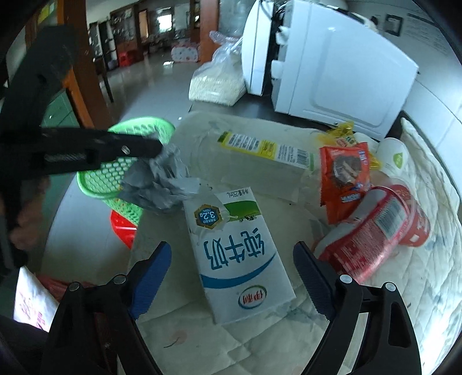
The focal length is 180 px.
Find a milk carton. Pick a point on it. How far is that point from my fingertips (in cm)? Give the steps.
Where the fingertips would meet: at (232, 245), depth ≈ 12.9 cm
Milk carton: at (240, 260), depth ≈ 12.6 cm
Ahead = object depth - fingertip depth = 12.6 - 12.9 = -0.3 cm
Right of the fingertips ≈ 0.6 cm
Down from the fingertips ≈ 1.1 cm
Total distance = √(ahead² + right² + down²) = √((-0.3)² + 0.6² + 1.1²) = 1.3 cm
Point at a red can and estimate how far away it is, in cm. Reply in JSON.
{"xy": [364, 245], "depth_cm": 10.9}
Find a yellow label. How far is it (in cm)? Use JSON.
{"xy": [260, 150], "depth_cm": 17.5}
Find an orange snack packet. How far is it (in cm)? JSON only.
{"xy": [344, 179], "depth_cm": 16.2}
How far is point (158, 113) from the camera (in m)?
1.656
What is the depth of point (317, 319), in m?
0.130
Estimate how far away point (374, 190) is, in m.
0.135
